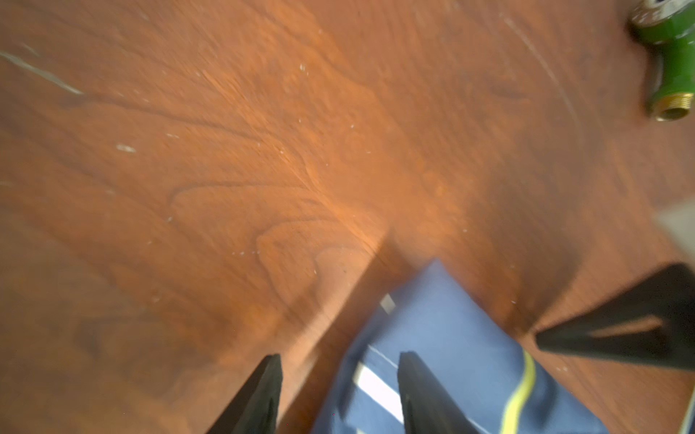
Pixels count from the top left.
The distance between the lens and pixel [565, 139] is 19.2 centimeters.
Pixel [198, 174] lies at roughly 11.7 centimeters from the camera.
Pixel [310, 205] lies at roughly 13.1 centimeters from the camera.
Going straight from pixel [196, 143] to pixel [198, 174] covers 1.4 centimeters.
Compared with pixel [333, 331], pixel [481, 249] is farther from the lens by 3.2 centimeters.
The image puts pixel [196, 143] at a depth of 11.7 centimeters.
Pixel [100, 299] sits 10.5 centimeters from the camera.
